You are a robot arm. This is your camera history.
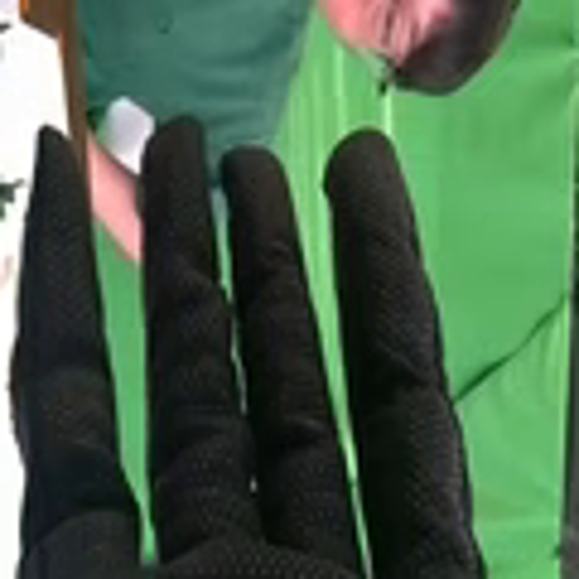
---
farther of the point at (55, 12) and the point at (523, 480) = the point at (523, 480)
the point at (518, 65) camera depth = 1.55 m
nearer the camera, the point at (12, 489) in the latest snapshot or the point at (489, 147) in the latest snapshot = the point at (12, 489) in the latest snapshot
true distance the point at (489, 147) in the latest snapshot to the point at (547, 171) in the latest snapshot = 0.19 m
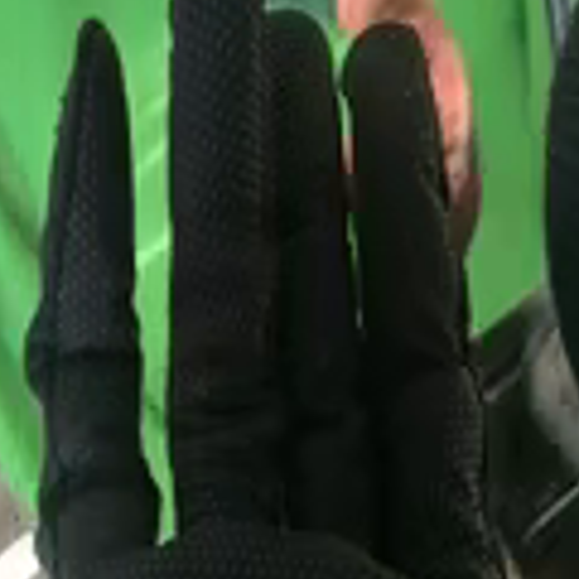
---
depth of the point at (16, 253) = 1.14 m
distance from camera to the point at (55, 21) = 1.05 m
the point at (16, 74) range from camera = 1.06 m
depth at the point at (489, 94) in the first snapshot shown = 1.54 m
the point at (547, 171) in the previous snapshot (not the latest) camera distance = 1.60 m
